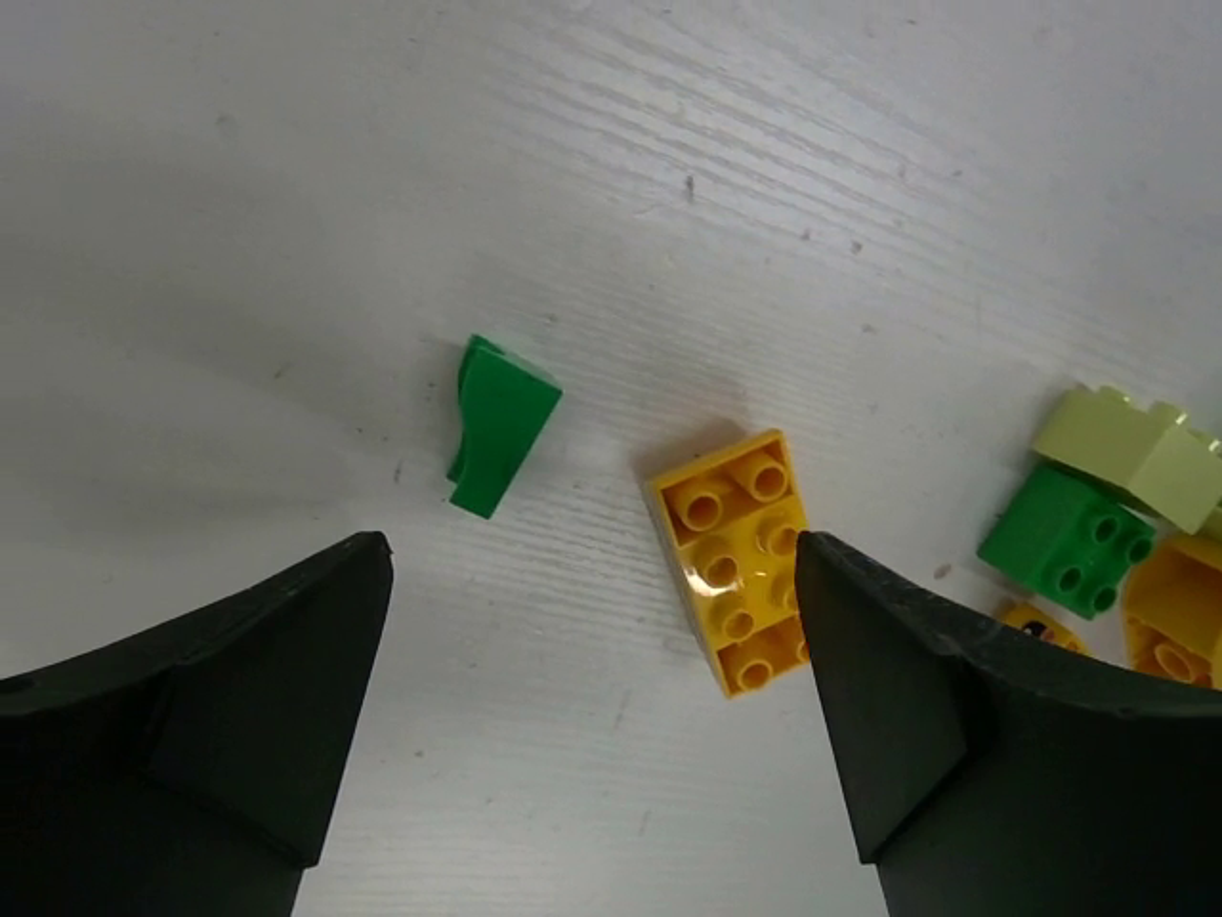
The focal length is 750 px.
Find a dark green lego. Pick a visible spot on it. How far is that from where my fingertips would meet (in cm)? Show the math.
Where the fingertips would meet: at (586, 550), depth: about 14.9 cm
Dark green lego: at (1062, 539), depth: about 19.6 cm
Ahead = object depth - fingertip depth = 19.6 - 14.9 = 4.7 cm
Right of the fingertips: about 12.4 cm
Down from the fingertips: about 0.2 cm
Total distance = sqrt(ahead^2 + right^2 + down^2) = sqrt(4.7^2 + 12.4^2 + 0.2^2) = 13.3 cm
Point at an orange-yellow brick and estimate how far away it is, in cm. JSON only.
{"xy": [728, 511], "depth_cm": 16.9}
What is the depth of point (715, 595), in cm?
17.3
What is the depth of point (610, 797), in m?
0.211
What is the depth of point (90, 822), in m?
0.067
